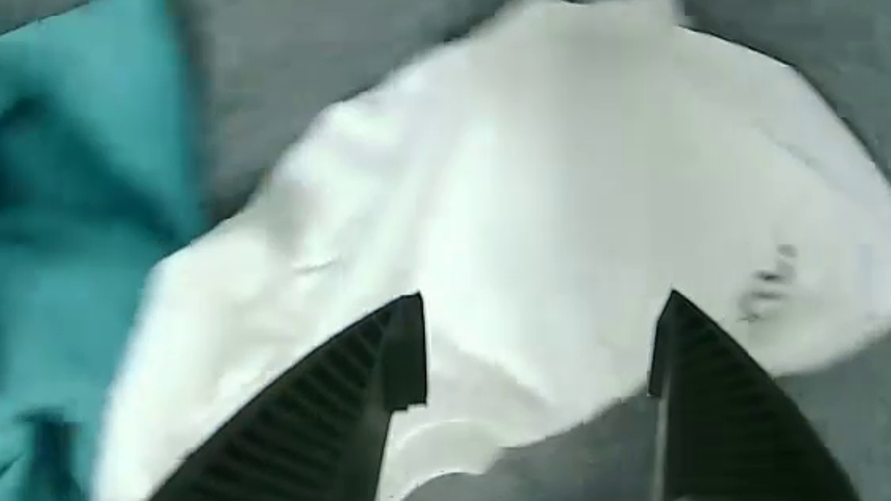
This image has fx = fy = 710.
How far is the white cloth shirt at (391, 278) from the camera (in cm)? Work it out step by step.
Real span ≈ 25.0 cm
Edge pixels: (120, 373), (839, 123)
Span in the image = sqrt((839 - 120)^2 + (373 - 123)^2) = 761 px
Depth = focal length * real span / span in the image = 710 * 25.0 / 761 = 23.3 cm
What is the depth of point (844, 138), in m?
0.25
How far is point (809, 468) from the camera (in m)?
0.09
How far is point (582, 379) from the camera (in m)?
0.25
